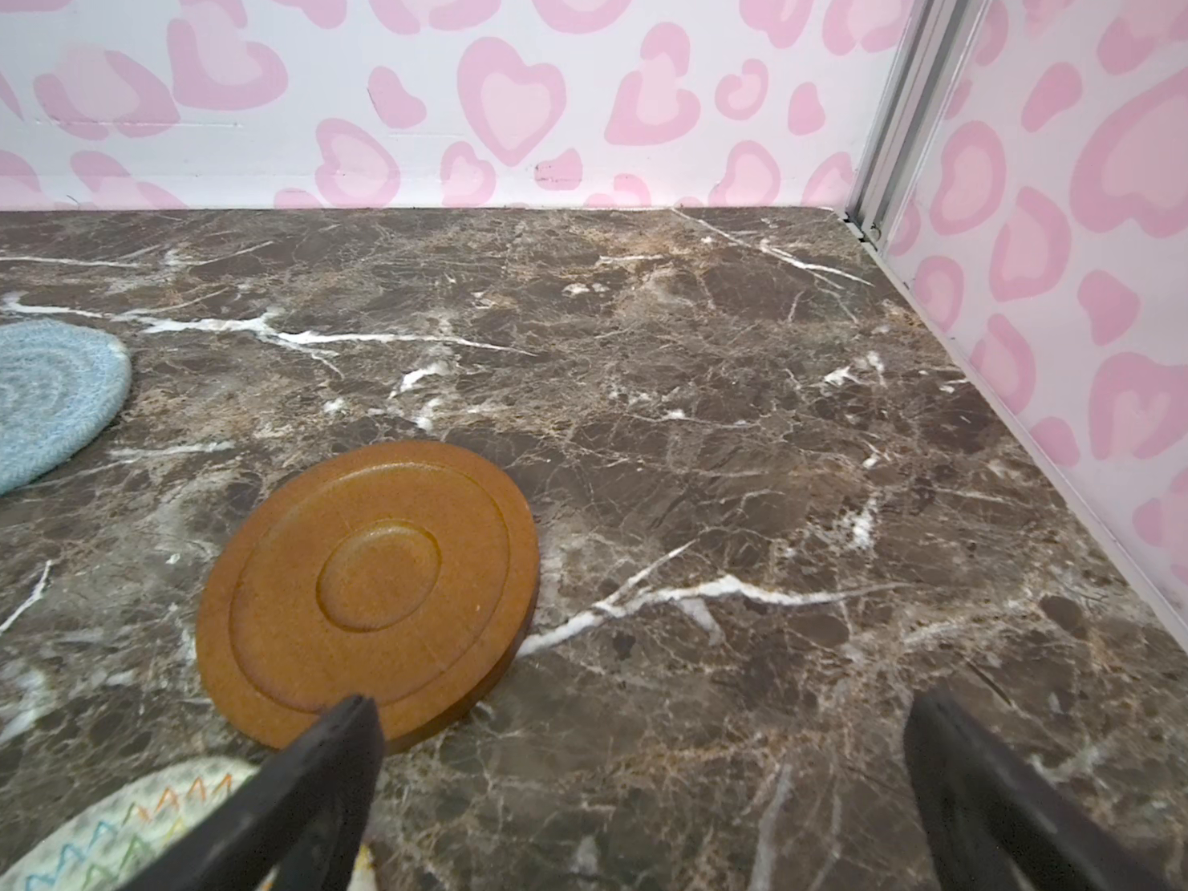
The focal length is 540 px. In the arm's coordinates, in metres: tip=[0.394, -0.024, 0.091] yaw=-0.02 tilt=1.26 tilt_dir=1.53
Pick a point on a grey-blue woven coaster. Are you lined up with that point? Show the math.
Grey-blue woven coaster: at (0, 399)
Going straight down, the gripper lands at: (618, 830)
Error right in the picture ≈ -0.266 m
Error up in the picture ≈ 0.140 m
Picture right, in the arm's axes = (cos(yaw), sin(yaw)) = (cos(-0.02), sin(-0.02)) = (1.000, -0.020)
Picture up, in the arm's axes = (-sin(yaw), cos(yaw)) = (0.020, 1.000)
Move = error right × picture right + error up × picture up = -0.266 × (1.000, -0.020) + 0.140 × (0.020, 1.000) = (-0.263, 0.145) m
Goal = tip + move = (0.394, -0.024) + (-0.263, 0.145) = (0.131, 0.121) m
Length of the move = √((-0.263)² + 0.145²) = 0.300 m
Lined up (within 0.02 m)? 0.300 ≥ 0.02, so no
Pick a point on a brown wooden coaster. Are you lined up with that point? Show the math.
Brown wooden coaster: at (375, 577)
Going straight down, the gripper lands at: (618, 830)
Error right in the picture ≈ -0.086 m
Error up in the picture ≈ 0.066 m
Picture right, in the arm's axes = (cos(yaw), sin(yaw)) = (cos(-0.02), sin(-0.02)) = (1.000, -0.020)
Picture up, in the arm's axes = (-sin(yaw), cos(yaw)) = (0.020, 1.000)
Move = error right × picture right + error up × picture up = -0.086 × (1.000, -0.020) + 0.066 × (0.020, 1.000) = (-0.085, 0.068) m
Goal = tip + move = (0.394, -0.024) + (-0.085, 0.068) = (0.309, 0.044) m
Length of the move = √((-0.085)² + 0.068²) = 0.109 m
Lined up (within 0.02 m)? 0.109 ≥ 0.02, so no
